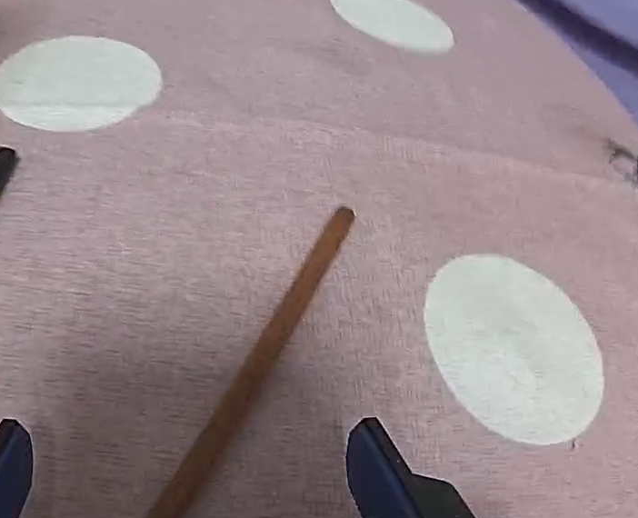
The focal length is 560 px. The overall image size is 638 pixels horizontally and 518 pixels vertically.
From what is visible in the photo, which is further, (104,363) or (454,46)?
(454,46)

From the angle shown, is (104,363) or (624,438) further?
(624,438)

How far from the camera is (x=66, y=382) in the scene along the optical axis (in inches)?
5.07

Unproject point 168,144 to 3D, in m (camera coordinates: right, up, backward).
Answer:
(-0.052, 0.041, -0.189)

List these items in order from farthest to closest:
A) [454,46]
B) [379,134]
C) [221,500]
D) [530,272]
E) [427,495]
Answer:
[454,46], [379,134], [530,272], [221,500], [427,495]

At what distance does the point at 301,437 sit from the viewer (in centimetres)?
13.7

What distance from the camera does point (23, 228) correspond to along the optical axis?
15.3 centimetres

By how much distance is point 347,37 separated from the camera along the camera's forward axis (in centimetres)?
26.6

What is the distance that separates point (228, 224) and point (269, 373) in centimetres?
5.2

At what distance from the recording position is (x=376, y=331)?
0.163 m

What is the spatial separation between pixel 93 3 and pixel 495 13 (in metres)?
0.257

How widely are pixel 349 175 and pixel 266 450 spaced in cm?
10.6

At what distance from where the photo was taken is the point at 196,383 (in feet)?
0.455

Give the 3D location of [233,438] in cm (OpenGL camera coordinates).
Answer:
(-2.0, -4.4, -13.2)

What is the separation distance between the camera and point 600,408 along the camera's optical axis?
168 mm

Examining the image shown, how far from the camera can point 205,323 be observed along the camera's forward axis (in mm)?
150

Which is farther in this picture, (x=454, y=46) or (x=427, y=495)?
(x=454, y=46)

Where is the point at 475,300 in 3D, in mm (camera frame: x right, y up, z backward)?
(53, -13, -181)

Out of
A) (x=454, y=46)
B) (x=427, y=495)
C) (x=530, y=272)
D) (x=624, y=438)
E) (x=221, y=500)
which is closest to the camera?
(x=427, y=495)

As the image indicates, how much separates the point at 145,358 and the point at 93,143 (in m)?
0.087

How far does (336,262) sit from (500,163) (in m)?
0.102

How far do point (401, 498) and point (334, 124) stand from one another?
0.528 feet

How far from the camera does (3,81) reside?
193 millimetres
